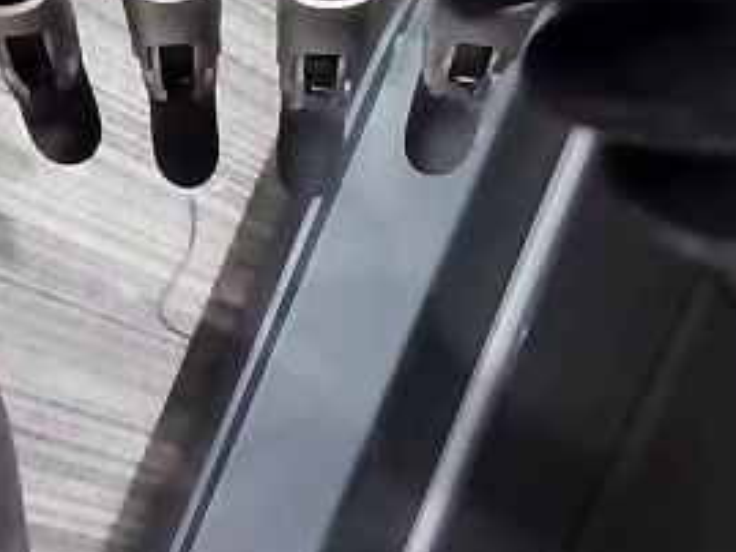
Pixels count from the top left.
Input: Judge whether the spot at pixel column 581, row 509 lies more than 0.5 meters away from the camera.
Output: Yes.
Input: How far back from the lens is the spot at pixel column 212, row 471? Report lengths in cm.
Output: Roughly 52.0 centimeters from the viewpoint.
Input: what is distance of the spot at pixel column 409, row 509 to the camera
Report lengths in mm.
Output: The spot at pixel column 409, row 509 sits about 590 millimeters away.
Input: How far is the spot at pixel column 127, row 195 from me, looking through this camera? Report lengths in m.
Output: Depth: 0.590 meters.
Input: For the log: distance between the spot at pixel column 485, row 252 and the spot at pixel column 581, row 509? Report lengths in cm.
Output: It comes to 23.0 centimeters.
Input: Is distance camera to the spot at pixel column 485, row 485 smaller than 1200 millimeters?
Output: Yes.
